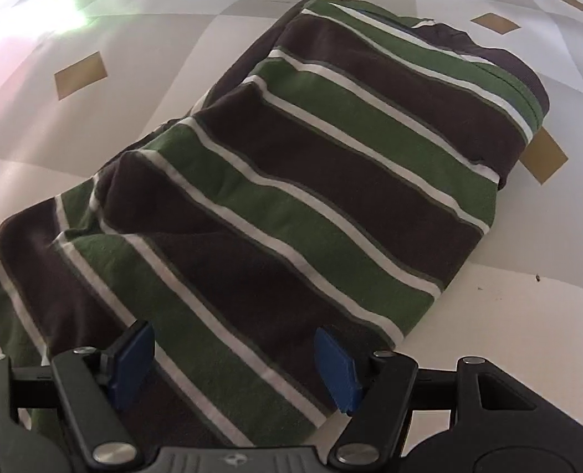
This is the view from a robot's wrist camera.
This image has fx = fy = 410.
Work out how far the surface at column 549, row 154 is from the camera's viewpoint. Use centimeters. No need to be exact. 24cm
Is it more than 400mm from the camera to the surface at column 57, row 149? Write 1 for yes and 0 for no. 0
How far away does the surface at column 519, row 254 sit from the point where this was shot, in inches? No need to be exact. 8in
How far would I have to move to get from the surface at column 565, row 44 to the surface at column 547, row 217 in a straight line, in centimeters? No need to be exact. 25cm
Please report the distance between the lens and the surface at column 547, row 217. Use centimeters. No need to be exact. 21cm
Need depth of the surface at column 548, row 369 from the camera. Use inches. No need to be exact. 7in
